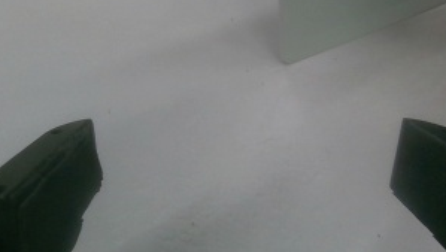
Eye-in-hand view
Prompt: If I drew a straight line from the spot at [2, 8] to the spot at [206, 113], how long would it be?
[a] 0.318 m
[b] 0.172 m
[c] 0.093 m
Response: b

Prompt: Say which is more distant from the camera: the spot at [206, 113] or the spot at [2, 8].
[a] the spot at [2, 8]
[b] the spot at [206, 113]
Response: a

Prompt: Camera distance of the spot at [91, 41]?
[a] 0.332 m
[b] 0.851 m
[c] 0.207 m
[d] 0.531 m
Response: c

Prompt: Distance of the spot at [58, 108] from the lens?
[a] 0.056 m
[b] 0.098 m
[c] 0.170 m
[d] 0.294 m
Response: c

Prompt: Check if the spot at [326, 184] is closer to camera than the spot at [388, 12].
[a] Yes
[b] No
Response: a

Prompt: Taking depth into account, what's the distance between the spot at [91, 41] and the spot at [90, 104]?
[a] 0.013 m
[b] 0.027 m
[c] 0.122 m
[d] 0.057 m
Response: d

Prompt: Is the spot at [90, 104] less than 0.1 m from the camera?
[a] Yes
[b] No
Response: b

